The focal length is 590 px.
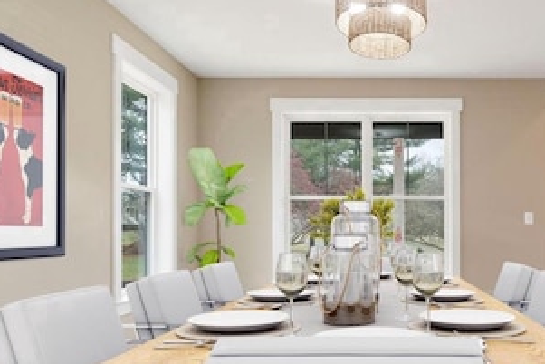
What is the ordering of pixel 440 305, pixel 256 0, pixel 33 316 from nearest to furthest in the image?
pixel 33 316, pixel 440 305, pixel 256 0

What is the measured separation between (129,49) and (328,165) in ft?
7.49

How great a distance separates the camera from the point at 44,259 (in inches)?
141

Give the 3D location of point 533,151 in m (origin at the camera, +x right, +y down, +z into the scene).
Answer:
(2.57, -0.32, 5.55)

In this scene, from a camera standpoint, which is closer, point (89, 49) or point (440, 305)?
point (440, 305)

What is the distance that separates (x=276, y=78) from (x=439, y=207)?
6.81 ft

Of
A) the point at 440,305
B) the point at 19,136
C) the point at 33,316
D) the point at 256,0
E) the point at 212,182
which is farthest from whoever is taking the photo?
the point at 212,182

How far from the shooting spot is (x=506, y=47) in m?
4.69

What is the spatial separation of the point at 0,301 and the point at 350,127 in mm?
3762

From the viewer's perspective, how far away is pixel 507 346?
1.28 meters

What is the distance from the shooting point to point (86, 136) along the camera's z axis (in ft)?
13.5

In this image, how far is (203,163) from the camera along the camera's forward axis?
5.27 metres

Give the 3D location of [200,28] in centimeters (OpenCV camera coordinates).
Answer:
(-50, -114, 477)

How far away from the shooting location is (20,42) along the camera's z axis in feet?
11.4

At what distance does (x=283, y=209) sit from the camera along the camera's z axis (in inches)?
239

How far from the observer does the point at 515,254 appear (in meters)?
5.51

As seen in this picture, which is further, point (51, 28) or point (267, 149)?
point (267, 149)

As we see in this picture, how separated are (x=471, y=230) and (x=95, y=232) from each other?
3.42 meters

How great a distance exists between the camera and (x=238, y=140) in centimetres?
619

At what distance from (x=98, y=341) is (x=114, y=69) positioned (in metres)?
2.96

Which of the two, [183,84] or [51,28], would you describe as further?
[183,84]

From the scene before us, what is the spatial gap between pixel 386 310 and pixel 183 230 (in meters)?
4.15

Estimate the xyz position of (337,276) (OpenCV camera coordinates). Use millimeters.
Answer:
(183, 261, 1631)
